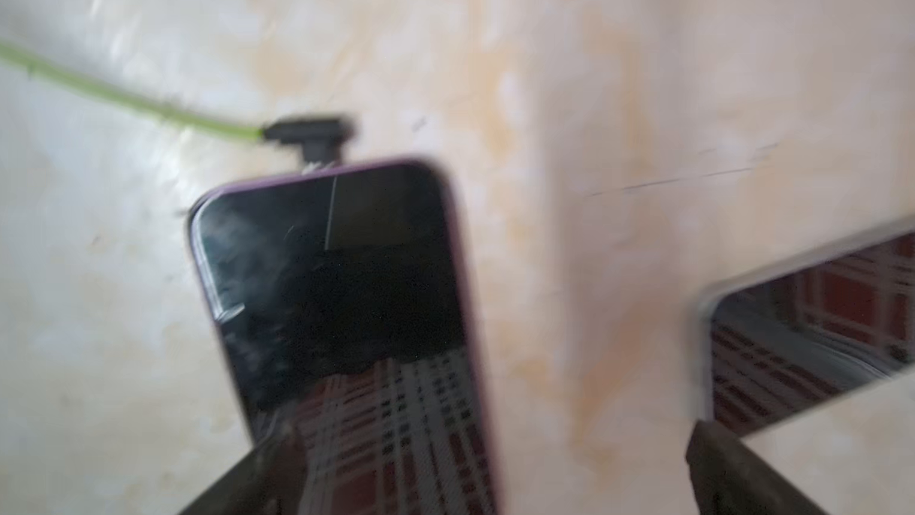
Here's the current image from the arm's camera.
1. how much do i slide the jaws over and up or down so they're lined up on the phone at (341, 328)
Left 4.9 cm, then up 0.4 cm
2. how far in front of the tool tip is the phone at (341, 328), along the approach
Approx. 4.1 cm
